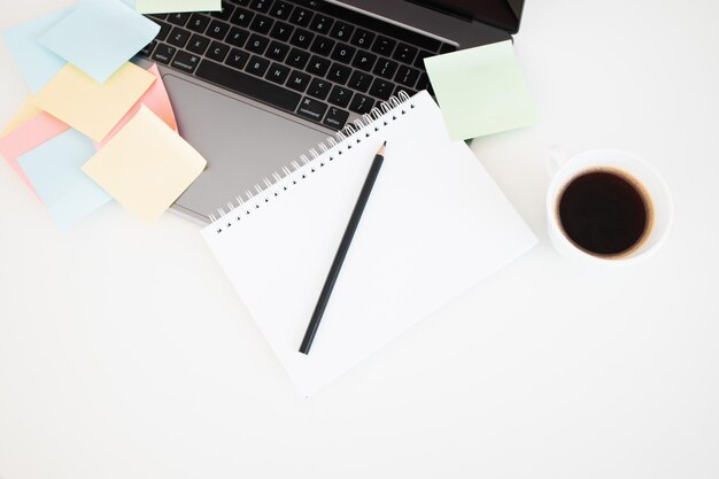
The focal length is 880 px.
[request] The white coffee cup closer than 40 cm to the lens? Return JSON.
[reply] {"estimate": false}
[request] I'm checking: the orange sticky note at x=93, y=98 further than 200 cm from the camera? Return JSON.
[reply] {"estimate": false}
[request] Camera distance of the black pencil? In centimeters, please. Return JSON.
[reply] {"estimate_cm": 67.8}
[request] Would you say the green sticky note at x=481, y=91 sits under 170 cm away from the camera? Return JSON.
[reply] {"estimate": true}
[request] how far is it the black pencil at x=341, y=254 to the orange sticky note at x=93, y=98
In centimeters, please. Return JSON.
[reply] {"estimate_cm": 25.6}
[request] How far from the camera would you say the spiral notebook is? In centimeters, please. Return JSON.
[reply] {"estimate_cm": 68.6}
